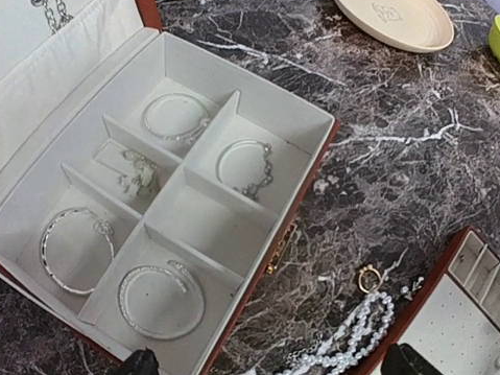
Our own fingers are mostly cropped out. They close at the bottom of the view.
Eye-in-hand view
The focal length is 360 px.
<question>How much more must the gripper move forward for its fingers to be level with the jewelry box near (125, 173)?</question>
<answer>19.0 centimeters.</answer>
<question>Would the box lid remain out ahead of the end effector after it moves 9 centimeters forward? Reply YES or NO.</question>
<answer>YES.</answer>
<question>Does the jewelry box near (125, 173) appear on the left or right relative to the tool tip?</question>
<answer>Left.</answer>
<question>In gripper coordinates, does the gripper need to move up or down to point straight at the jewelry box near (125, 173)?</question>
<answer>Down.</answer>
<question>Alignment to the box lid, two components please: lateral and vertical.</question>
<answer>Left: 17.0 centimeters; up: 7.5 centimeters.</answer>
